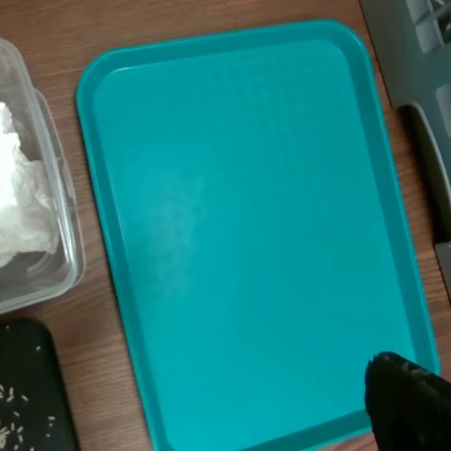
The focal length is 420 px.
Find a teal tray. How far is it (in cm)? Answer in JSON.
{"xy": [257, 233], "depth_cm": 41.7}
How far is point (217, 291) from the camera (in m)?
0.407
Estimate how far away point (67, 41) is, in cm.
40.0
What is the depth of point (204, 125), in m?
0.414
